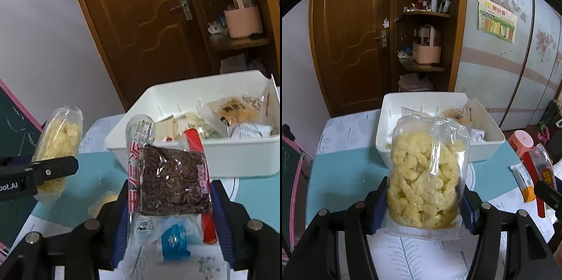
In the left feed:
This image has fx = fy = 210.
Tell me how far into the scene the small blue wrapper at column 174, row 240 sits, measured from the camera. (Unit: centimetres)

24.9cm

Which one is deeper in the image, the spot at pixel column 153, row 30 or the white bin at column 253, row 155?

The spot at pixel column 153, row 30

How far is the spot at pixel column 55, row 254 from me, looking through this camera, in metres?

0.068m

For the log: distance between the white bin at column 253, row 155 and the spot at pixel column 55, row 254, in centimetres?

27.1cm

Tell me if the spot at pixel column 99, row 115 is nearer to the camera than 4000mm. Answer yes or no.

Yes

